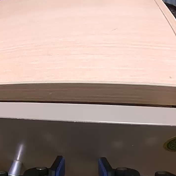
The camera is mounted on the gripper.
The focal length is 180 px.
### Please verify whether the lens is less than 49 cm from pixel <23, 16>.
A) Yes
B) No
A

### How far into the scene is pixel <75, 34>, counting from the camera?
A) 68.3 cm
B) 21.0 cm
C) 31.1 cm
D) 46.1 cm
B

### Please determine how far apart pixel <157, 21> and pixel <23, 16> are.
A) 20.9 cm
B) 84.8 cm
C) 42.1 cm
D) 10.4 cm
A

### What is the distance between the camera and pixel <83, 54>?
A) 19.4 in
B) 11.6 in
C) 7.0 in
C

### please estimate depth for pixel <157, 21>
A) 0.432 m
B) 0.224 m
B

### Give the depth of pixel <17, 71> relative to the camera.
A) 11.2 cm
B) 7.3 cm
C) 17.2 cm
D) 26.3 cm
C

